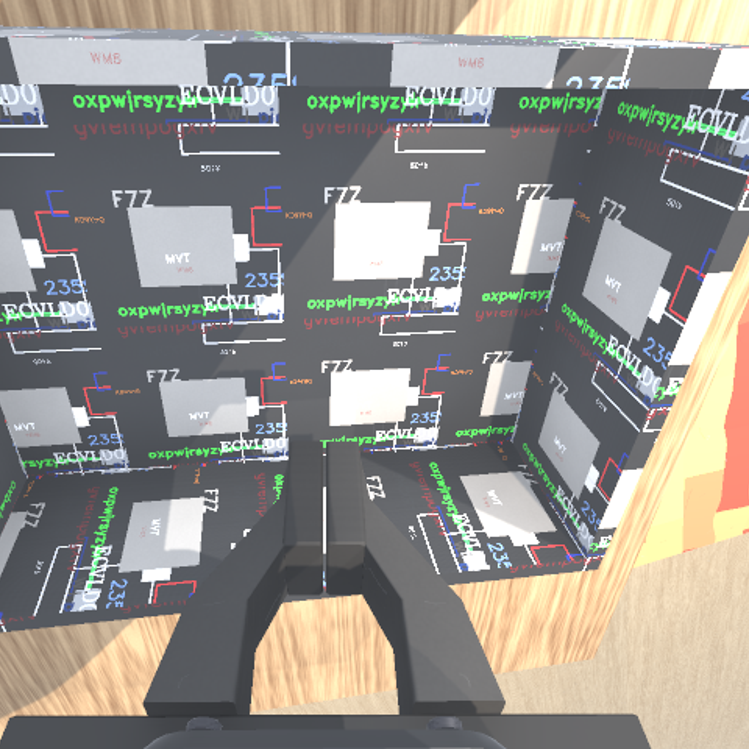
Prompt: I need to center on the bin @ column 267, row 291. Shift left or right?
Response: Left

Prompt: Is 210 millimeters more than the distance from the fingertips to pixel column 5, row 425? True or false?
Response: True

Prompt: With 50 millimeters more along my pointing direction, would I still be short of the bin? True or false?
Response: True

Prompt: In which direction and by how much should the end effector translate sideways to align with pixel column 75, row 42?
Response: Left: 41 millimeters

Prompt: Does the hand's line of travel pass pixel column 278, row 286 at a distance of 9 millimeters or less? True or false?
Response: False

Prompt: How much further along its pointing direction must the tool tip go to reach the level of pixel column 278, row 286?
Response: About 74 millimeters

